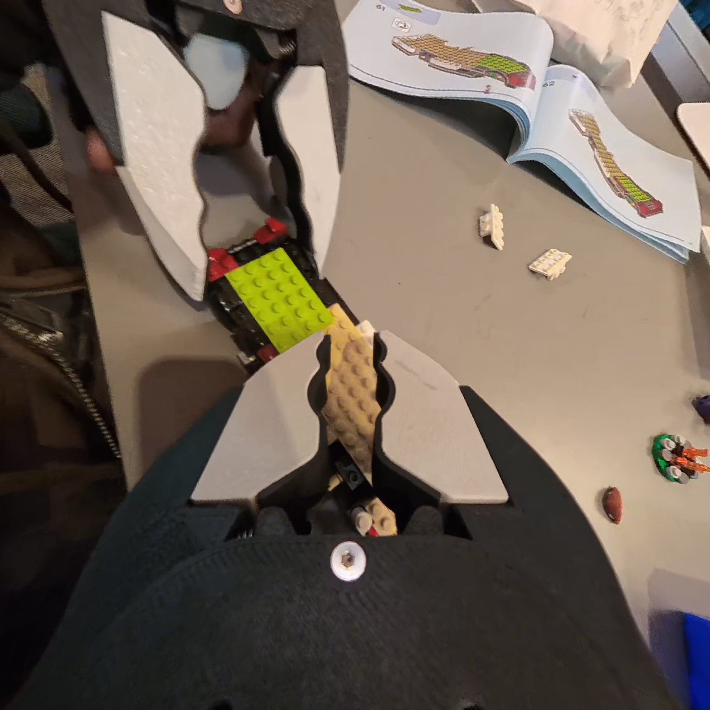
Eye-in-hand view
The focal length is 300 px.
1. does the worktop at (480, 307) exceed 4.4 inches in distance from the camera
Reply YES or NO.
YES
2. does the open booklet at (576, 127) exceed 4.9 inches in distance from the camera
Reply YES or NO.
YES
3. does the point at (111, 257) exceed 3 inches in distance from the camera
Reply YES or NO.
YES
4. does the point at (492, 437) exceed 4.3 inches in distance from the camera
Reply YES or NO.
NO
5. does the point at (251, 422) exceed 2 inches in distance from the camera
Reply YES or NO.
YES
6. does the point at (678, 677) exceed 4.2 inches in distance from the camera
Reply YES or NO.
YES
